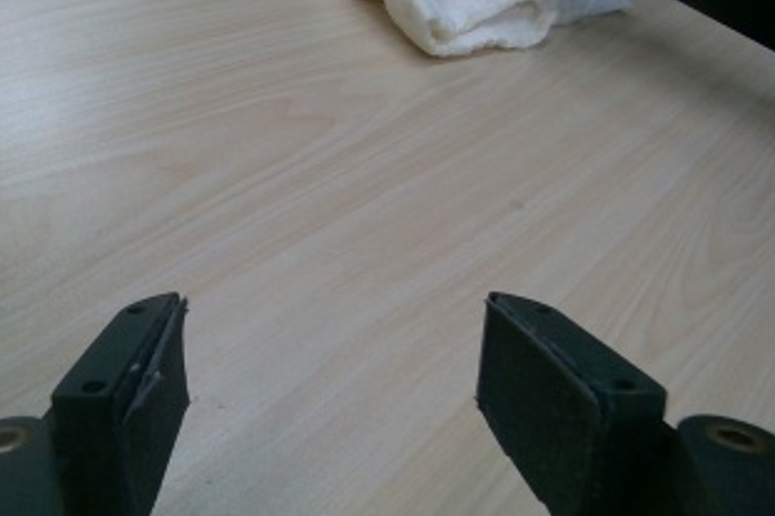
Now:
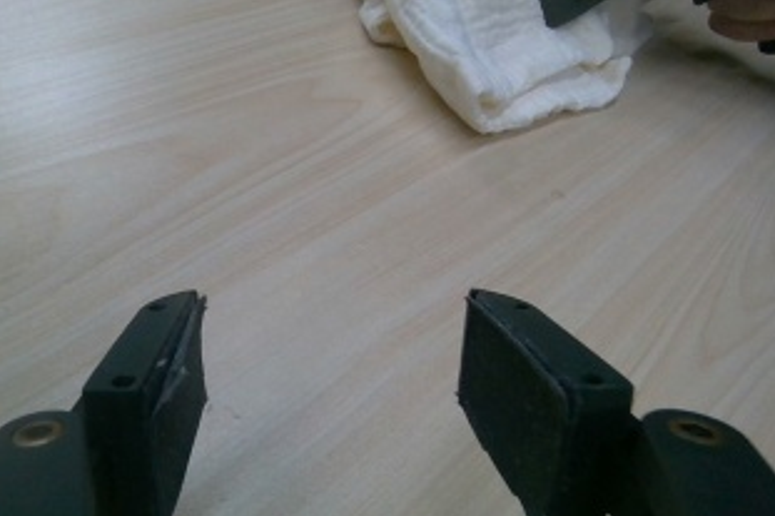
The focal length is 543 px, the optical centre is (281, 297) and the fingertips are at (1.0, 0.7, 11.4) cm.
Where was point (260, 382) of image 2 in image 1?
[243, 376]
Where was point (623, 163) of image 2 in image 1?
[576, 177]
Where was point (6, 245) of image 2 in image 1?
[0, 249]
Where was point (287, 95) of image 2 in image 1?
[265, 114]
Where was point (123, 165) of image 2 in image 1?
[110, 176]
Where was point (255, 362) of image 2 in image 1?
[238, 358]
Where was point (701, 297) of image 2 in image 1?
[647, 298]
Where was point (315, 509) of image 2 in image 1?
[305, 510]
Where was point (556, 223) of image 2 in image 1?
[515, 230]
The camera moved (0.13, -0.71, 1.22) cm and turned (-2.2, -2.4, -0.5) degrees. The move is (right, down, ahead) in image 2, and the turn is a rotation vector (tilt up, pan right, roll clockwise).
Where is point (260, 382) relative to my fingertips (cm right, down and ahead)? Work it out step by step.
Same point in image 1: (243, 376)
Lens distortion: small
With the camera's turn undone = (243, 376) rotated by (2.2, 2.4, 0.5) degrees = (265, 354)
Parallax in y = 354 - 382 = -28 px
Pixels from centre = 354 - 297 = 57 px
Depth = (focal length × move down - pixels from centre × move ahead) / parallax = (543 × (-0.71) - 57 × 1.22) / (-28) = (-385.53 - 69.54) / (-28) = -455.07 / (-28) = 16.3 cm
Right of the camera = (x - centre x) × depth / focal length = (260 - 281) × 16.3 / 543 = -0.6 cm
Down from the camera = (y - centre y) × depth / focal length = (382 - 297) × 16.3 / 543 = 2.6 cm
From the fingertips = (right, down, depth) - fingertips = (-0.6, 2.6, 16.3) - (1.0, 0.7, 11.4) = (-1.6, 1.9, 4.9) cm
Between the fingers? no
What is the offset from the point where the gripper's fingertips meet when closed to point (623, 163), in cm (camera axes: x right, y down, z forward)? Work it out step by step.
Same point in image 1: (576, 177)
Lens distortion: small
With the camera's turn undone = (576, 177) rotated by (2.2, 2.4, 0.5) degrees = (610, 154)
Parallax in x = 610 - 623 = -13 px
Pixels from centre = 610 - 281 = 329 px
Depth = (focal length × move right - pixels from centre × move ahead) / parallax = (543 × 0.13 - 329 × 1.22) / (-13) = (70.59 - 401.38) / (-13) = -330.79 / (-13) = 25.4 cm
Right of the camera ≈ 16.2 cm
Down from the camera ≈ -6.3 cm
From the fingertips = (right, down, depth) - fingertips = (16.2, -6.3, 25.4) - (1.0, 0.7, 11.4) = (15.2, -7.0, 14.0) cm
Between the fingers? no
